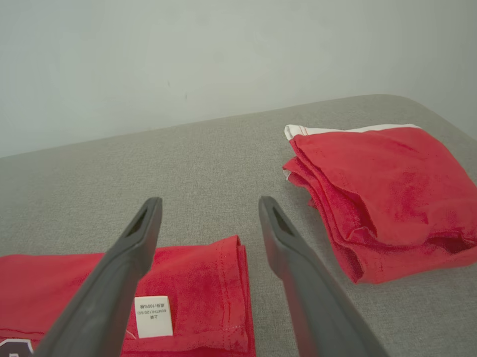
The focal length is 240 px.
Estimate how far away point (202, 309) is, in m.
0.193
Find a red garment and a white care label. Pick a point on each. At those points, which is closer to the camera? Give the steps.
Red garment: pixel (1, 296), depth ≈ 22.1 cm
White care label: pixel (151, 306), depth ≈ 17.6 cm
Depths: 17.6 < 22.1
Closer to the camera: white care label
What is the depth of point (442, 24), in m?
0.474
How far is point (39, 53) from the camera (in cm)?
51.7
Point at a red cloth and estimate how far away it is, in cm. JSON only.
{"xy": [411, 221], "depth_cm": 17.8}
